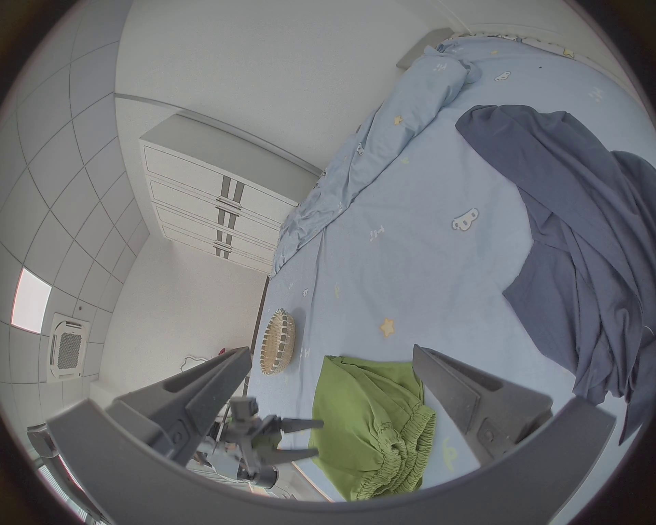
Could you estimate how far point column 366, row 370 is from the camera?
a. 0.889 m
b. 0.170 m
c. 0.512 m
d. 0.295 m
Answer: d.
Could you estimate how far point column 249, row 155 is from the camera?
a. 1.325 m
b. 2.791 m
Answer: a.
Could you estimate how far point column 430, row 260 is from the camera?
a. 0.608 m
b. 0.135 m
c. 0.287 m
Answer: c.
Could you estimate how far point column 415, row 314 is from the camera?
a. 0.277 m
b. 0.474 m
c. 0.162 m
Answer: a.
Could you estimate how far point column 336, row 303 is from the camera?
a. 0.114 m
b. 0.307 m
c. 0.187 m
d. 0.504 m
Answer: d.
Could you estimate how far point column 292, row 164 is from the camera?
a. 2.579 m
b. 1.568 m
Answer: b.
